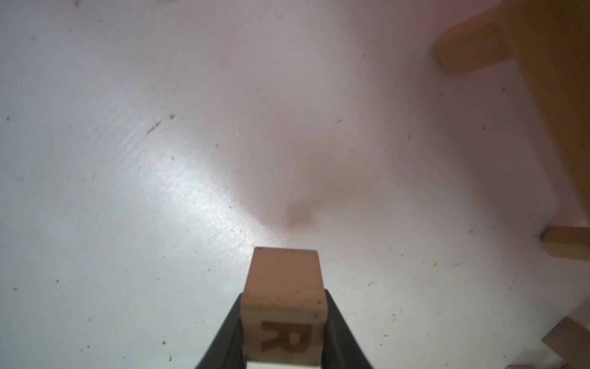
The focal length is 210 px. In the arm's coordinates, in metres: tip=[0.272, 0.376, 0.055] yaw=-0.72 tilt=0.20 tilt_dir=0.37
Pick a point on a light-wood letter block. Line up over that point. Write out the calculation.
Light-wood letter block: at (283, 287)
Going straight down, the gripper lands at: (287, 302)
Offset right in the picture ~ -0.003 m
Offset up in the picture ~ 0.020 m
Picture right, in the arm's axes = (cos(yaw), sin(yaw)) = (cos(-0.72), sin(-0.72)) = (0.752, -0.659)
Picture up, in the arm's axes = (-sin(yaw), cos(yaw)) = (0.659, 0.752)
Move = offset right * picture right + offset up * picture up = -0.003 * (0.752, -0.659) + 0.020 * (0.659, 0.752) = (0.011, 0.017) m
Goal = tip + move = (0.272, 0.376) + (0.011, 0.017) = (0.283, 0.393) m
Distance to move = sqrt(0.011**2 + 0.017**2) = 0.02025 m
Lined up before moving (within 0.02 m)? 0.02025 >= 0.02, so no
